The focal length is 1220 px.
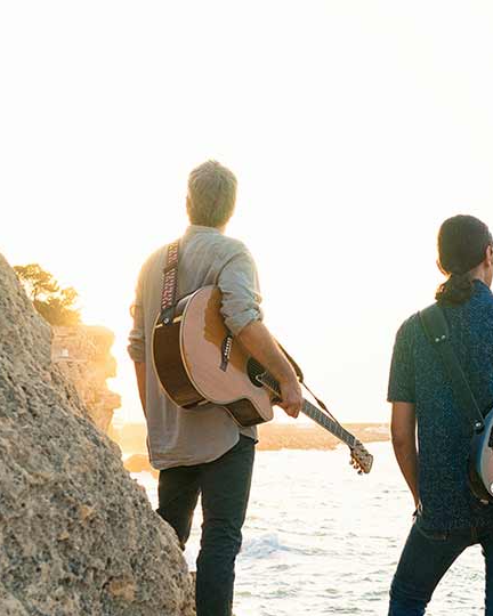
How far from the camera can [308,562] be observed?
1463 centimetres

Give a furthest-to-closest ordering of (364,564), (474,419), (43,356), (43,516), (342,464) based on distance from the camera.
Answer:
(342,464), (364,564), (474,419), (43,356), (43,516)

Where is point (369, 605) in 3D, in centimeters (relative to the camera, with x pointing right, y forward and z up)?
(118, 1167, -287)

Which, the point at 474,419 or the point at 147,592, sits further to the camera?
the point at 474,419

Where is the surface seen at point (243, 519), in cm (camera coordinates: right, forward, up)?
(-1, 528, -91)

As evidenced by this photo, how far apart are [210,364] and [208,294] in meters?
0.30

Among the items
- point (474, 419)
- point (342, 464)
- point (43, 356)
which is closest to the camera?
point (43, 356)

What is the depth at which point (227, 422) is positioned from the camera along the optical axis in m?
5.22

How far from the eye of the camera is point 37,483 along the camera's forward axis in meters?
3.09

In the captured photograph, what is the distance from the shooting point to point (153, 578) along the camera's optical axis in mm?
3322

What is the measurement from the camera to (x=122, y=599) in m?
3.22

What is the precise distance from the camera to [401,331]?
16.8ft

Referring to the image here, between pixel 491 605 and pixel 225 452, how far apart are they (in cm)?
128

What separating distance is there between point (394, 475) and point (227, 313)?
99.4 ft

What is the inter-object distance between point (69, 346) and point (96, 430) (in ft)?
65.3

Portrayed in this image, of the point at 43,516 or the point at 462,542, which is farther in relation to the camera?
the point at 462,542

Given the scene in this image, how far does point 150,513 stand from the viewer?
3441mm

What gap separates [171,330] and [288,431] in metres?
45.7

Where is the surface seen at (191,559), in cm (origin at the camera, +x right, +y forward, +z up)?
(-41, 923, -189)

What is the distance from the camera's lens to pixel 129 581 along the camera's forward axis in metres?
3.24

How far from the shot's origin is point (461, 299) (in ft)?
16.1

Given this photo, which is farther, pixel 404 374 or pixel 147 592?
pixel 404 374

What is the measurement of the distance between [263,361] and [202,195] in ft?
2.63
